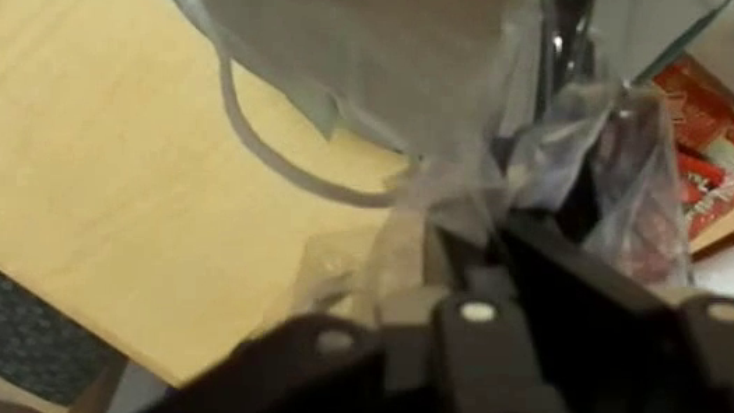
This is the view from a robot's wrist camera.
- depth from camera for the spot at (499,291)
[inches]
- 5.6 in
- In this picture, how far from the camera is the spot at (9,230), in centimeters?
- 75.1 cm
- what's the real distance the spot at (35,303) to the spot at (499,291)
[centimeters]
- 114.7 cm
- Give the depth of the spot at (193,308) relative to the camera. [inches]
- 30.6 in
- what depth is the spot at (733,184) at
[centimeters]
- 63.3 cm
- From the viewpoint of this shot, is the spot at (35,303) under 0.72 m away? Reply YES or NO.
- NO
